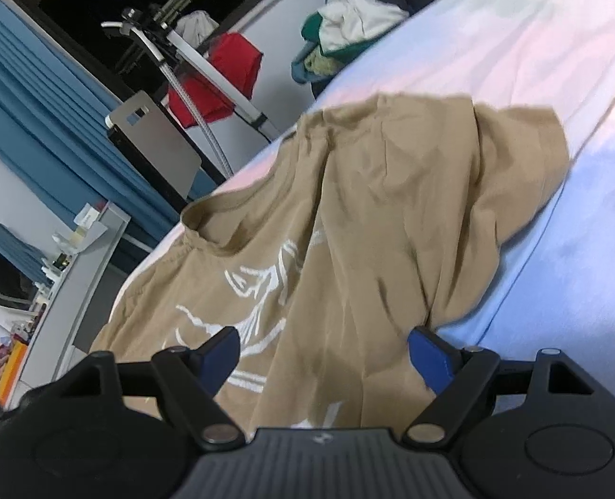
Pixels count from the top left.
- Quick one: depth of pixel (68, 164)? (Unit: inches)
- ~72.3 in
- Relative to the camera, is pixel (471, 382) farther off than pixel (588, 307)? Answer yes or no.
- no
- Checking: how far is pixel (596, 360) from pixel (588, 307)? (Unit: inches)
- ~1.1 in
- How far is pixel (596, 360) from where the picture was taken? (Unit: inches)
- ~4.3 in
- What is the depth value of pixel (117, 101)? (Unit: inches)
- ~68.1 in
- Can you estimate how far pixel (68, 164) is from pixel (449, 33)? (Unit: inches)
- ~89.6 in
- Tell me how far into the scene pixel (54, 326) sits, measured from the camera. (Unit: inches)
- ~47.9 in
